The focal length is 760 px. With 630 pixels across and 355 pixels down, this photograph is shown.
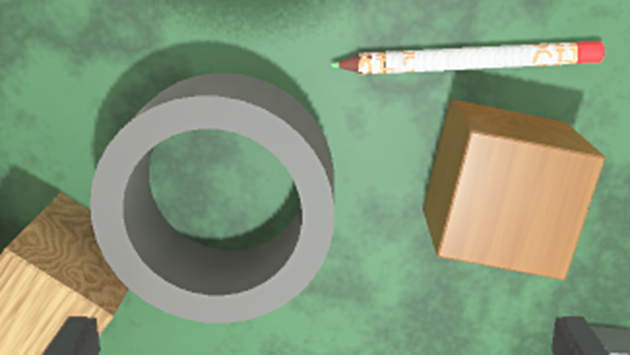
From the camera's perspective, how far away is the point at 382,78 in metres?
0.349

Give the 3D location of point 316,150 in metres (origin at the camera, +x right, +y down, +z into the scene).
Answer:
(0.001, -0.011, 0.319)

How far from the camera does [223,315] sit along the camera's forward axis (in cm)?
33.7

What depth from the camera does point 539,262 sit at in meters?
0.316

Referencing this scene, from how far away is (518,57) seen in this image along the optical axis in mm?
335

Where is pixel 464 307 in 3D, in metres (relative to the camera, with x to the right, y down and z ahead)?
(0.077, 0.067, 0.387)

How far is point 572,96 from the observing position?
0.350 m

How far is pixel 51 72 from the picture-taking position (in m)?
0.352

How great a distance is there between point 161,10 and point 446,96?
136 millimetres

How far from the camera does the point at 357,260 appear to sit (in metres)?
0.380

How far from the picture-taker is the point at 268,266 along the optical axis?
0.346 metres

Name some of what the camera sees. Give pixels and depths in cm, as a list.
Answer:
- block [510,189]: 30.6 cm
- pen [473,57]: 33.6 cm
